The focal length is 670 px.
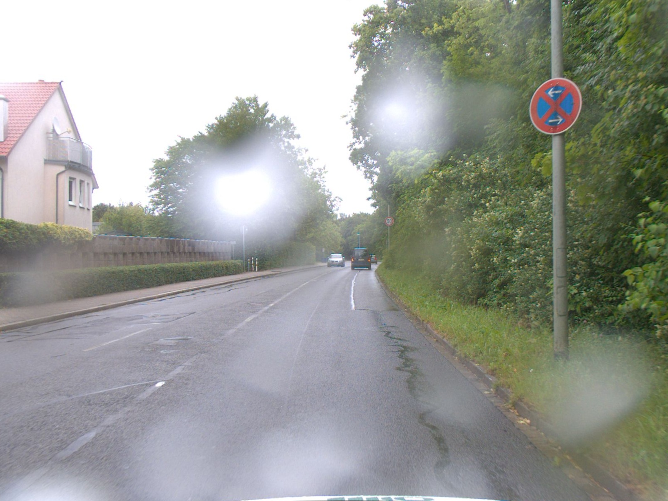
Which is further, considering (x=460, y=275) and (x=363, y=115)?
(x=363, y=115)

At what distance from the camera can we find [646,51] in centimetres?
665

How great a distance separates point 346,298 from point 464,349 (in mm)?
11414

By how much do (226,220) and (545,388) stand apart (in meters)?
50.2

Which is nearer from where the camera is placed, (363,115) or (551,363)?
(551,363)

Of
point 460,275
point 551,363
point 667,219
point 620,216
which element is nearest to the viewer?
point 667,219

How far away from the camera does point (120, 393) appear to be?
277 inches

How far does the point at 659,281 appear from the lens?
612cm

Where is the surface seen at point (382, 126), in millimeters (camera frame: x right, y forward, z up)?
(2333, 32276, 5674)

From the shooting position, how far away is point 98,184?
135ft

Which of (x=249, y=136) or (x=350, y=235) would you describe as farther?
(x=249, y=136)

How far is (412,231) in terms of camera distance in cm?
2625

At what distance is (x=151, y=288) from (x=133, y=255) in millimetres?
2676

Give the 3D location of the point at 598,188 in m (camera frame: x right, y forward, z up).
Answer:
(3.07, 7.77, 0.68)

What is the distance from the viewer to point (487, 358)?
860 cm

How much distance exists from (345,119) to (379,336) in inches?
1124

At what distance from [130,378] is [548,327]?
5571 mm

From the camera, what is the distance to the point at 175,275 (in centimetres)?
3158

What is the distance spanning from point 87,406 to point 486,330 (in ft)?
18.6

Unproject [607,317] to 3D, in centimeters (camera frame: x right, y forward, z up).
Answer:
(366, 895, -85)

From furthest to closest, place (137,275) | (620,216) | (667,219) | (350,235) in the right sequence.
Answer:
(350,235) > (137,275) > (620,216) > (667,219)

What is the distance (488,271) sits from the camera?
1418cm

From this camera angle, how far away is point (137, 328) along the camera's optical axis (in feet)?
42.3
